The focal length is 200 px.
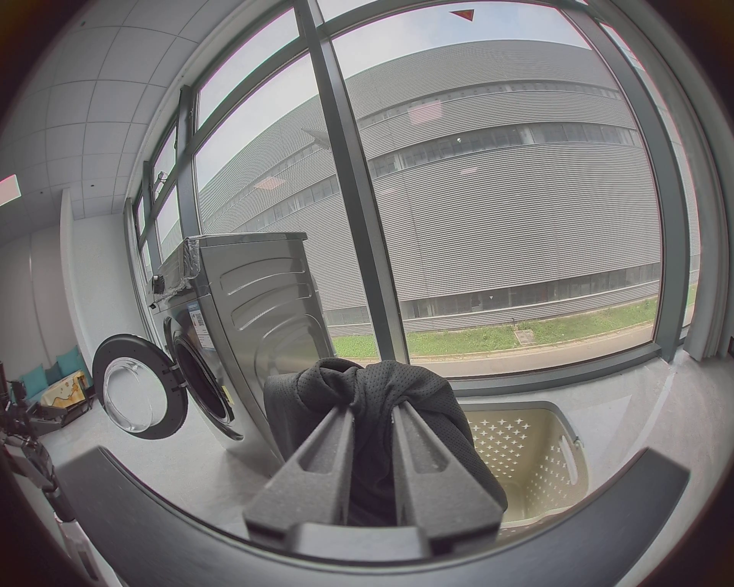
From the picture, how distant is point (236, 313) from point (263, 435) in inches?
11.99

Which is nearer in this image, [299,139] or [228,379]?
[228,379]

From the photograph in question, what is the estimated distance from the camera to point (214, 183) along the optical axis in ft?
3.609

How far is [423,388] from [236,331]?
43.1 cm

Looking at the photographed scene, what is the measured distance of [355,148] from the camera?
0.659 metres

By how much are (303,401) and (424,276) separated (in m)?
0.730

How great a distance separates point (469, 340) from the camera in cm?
77.2

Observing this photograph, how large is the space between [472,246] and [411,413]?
0.722 m

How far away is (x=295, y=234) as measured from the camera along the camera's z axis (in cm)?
60.7

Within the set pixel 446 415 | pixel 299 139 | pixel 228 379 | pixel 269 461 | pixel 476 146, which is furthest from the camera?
pixel 299 139

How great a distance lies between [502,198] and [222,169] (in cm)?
162.9

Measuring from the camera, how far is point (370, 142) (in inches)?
25.98

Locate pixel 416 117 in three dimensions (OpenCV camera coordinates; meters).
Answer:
(0.181, -0.652, 0.576)

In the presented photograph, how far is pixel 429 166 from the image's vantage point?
62.7 centimetres

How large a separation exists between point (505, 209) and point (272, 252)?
0.771 metres

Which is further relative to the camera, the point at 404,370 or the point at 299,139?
the point at 299,139

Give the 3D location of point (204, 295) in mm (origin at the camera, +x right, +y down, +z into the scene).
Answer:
(-324, 5, 327)

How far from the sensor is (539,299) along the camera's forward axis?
62.1cm

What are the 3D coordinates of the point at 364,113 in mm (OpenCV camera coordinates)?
(-11, -720, 628)

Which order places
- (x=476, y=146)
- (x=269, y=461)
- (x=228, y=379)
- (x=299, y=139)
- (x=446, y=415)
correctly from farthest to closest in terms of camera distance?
(x=299, y=139) > (x=476, y=146) > (x=269, y=461) > (x=228, y=379) > (x=446, y=415)

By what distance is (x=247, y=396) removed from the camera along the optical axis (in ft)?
1.220

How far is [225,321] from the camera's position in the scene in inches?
14.24

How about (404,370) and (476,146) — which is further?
(476,146)
